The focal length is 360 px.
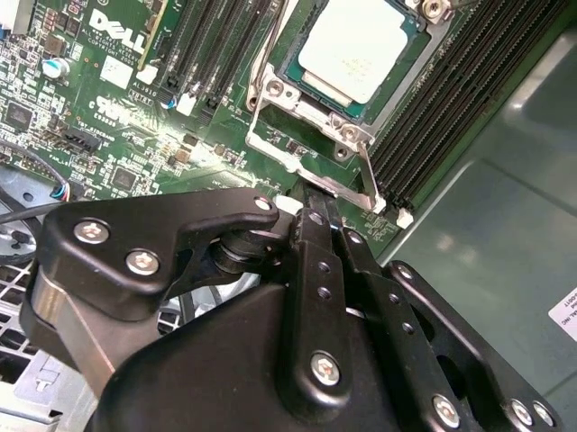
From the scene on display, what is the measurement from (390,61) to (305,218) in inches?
4.12

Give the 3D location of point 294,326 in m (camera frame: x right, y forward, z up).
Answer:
(0.001, 0.070, -0.022)

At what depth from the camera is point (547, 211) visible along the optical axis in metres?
0.150

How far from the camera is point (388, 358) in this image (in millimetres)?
77

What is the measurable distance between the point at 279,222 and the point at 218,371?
0.069 m

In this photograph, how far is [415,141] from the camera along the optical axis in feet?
0.664

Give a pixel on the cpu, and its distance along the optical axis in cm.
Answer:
(361,45), 17.3 cm

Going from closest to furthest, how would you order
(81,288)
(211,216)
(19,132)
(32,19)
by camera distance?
(81,288)
(211,216)
(32,19)
(19,132)

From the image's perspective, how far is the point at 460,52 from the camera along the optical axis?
0.601ft

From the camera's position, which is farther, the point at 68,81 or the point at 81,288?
the point at 68,81

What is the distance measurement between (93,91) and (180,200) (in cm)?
12.7

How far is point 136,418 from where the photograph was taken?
0.048m

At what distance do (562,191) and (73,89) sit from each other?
0.234 m

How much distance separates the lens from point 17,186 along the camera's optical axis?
0.215 metres

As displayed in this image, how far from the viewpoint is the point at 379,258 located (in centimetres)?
24.2

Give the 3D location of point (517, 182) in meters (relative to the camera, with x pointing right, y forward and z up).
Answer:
(0.111, 0.171, 0.015)

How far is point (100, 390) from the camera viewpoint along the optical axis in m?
0.061
